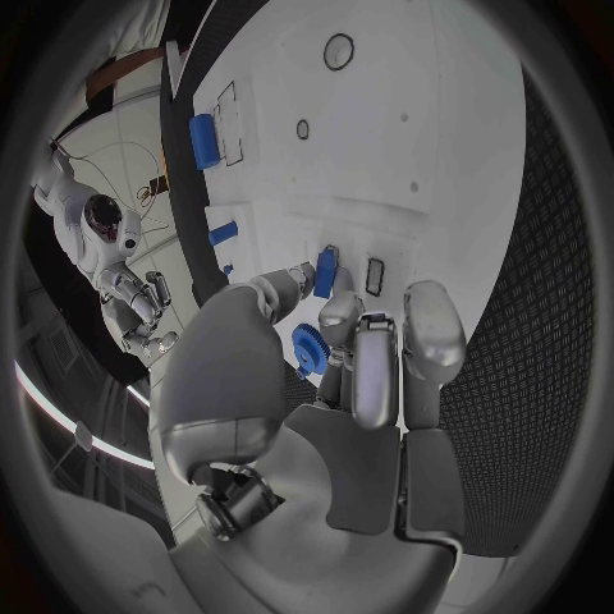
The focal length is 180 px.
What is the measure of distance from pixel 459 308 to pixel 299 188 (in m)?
0.134

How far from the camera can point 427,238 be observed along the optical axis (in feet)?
0.277

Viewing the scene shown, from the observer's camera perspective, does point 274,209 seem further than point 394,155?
Yes

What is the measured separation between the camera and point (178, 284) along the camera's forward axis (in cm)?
139.4

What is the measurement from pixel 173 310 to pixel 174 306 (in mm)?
34

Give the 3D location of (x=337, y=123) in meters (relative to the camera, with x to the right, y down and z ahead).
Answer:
(0.017, -0.092, 0.083)

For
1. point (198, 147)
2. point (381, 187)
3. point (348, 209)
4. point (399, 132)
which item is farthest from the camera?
point (198, 147)

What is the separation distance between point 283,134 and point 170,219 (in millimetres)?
1637

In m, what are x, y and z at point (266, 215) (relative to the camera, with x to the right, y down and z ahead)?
(-0.046, -0.078, 0.171)

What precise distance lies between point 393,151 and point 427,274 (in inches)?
2.46

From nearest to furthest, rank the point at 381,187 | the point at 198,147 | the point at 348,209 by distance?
1. the point at 381,187
2. the point at 348,209
3. the point at 198,147

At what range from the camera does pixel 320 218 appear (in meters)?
0.128

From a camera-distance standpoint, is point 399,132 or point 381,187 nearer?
point 399,132

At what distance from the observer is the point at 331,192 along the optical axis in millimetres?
108

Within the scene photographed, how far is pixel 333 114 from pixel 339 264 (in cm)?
8.6

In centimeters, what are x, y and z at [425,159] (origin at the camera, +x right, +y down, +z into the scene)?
(5.9, -6.0, 6.3)

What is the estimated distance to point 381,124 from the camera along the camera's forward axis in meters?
0.068

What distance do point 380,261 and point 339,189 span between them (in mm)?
47

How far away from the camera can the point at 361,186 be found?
93mm

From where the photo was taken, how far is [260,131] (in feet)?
0.409

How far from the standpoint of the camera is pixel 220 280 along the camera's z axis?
41.2 cm

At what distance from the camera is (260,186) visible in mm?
160
